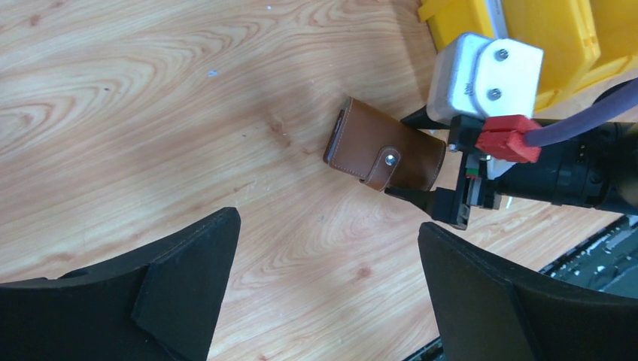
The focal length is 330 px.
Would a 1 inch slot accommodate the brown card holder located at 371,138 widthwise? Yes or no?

No

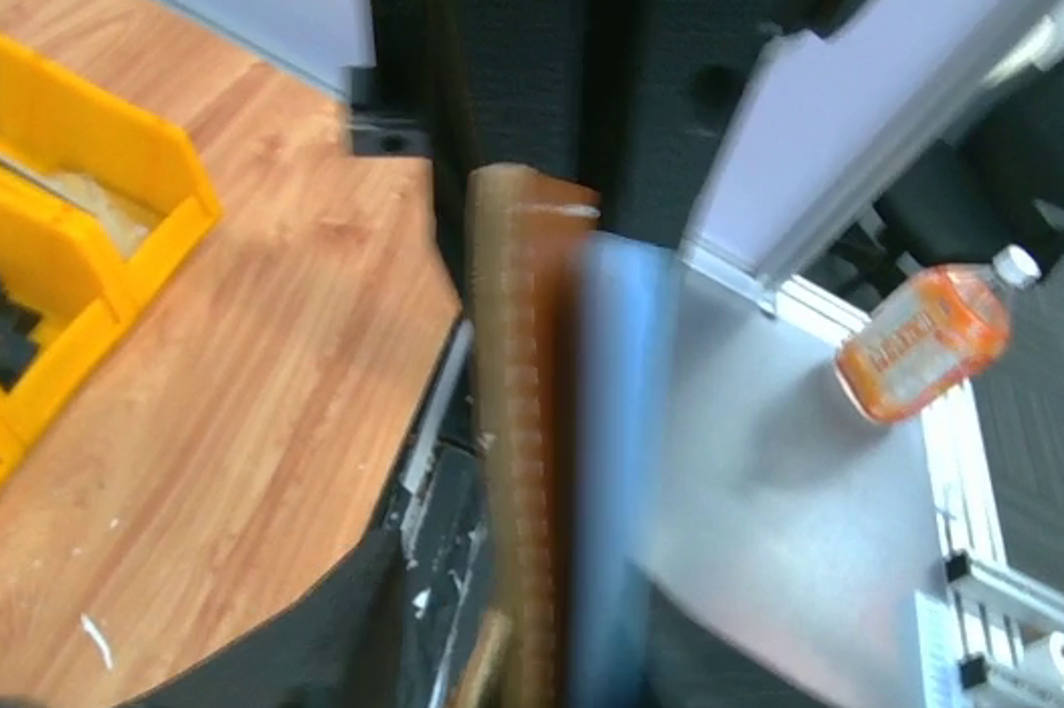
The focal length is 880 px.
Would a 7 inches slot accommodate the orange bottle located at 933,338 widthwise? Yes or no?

Yes

